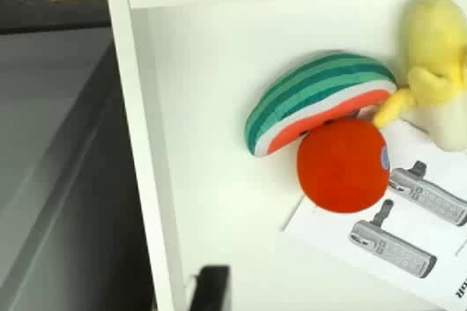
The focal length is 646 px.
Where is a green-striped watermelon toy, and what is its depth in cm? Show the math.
Pixel: (319, 98)
Edge pixels: (244, 127), (382, 64)
Apparent size = sqrt((382 - 244)^2 + (127 - 64)^2) = 152 px
True size: about 12.4 cm
Distance = focal length * true size / apparent size = 646 * 12.4 / 152 = 52.7 cm
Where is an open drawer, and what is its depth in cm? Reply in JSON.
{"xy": [204, 239], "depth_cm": 62.5}
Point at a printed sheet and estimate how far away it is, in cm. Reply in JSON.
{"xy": [424, 216], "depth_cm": 62.5}
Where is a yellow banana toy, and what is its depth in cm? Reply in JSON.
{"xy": [442, 72], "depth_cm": 51.0}
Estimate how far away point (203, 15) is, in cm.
52.5
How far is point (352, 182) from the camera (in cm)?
52.5
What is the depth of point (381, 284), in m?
0.664
